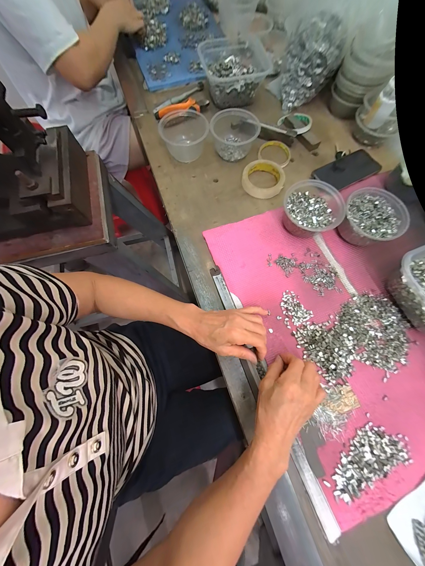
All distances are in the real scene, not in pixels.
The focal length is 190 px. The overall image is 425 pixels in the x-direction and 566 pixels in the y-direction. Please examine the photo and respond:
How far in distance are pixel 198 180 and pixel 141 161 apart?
0.454m

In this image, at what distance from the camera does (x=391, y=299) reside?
36.5 cm

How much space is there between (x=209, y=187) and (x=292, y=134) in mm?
257

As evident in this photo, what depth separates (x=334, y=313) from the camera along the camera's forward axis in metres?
0.361

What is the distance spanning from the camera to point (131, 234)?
122.3 cm

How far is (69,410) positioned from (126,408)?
154 millimetres

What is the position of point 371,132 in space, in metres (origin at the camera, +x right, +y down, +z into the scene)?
(0.398, -0.376, 0.473)

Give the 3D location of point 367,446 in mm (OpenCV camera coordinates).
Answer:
(239, 252, 293)

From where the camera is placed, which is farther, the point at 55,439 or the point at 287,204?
the point at 287,204

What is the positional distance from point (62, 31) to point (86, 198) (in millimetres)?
369

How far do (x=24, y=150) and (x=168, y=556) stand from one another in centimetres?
67.2

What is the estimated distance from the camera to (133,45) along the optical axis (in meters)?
0.628

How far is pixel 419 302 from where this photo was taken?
316mm

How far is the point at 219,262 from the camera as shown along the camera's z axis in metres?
0.392

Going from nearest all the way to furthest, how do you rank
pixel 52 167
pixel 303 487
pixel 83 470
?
1. pixel 83 470
2. pixel 303 487
3. pixel 52 167

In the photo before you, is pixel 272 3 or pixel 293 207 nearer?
pixel 293 207

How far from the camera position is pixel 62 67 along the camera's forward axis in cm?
50.2

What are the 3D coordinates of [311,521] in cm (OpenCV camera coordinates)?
(14.6, 35.2, 28.0)

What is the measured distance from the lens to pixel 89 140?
26.46 inches

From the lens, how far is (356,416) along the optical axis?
1.016ft

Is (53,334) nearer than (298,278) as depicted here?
Yes

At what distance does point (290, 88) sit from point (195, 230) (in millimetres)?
490

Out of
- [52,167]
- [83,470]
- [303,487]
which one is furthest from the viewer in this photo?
[52,167]
